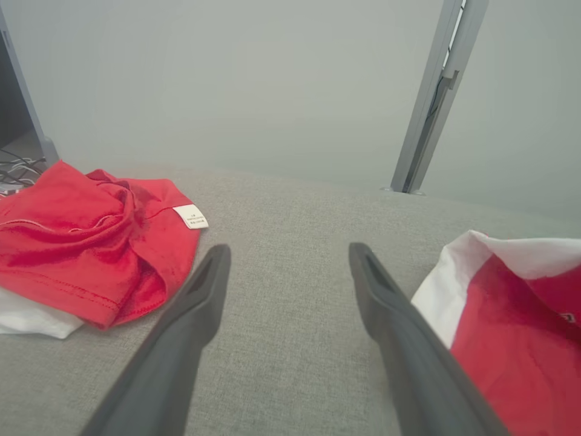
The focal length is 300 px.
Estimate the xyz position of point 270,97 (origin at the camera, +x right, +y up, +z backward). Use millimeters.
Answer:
(-43, 265, -666)

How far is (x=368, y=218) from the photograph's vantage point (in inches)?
13.82

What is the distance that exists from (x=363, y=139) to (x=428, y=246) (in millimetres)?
422

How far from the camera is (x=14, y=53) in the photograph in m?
0.721

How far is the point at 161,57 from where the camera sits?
66.6 cm

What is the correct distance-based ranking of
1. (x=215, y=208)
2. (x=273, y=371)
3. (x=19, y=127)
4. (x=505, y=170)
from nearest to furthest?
(x=273, y=371), (x=215, y=208), (x=505, y=170), (x=19, y=127)

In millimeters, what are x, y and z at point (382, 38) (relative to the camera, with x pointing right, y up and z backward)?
(175, 340, -569)

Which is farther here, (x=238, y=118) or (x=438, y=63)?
(x=238, y=118)

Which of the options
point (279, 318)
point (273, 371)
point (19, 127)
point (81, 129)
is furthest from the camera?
point (19, 127)

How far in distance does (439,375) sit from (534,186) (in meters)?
0.801

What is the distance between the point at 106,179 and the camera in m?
0.297

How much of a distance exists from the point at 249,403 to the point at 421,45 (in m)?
0.647

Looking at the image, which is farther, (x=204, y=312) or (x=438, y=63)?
(x=438, y=63)

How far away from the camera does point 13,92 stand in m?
1.378

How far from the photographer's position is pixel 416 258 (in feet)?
0.952

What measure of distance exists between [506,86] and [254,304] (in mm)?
654

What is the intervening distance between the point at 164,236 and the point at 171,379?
0.227 meters

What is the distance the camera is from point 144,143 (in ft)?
2.592

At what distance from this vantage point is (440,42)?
0.557 meters

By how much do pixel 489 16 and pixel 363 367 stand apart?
648mm

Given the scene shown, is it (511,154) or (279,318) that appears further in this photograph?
(511,154)

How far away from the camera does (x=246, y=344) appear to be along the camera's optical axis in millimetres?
204

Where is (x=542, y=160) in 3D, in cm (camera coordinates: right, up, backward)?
(54.6, 12.5, -62.5)
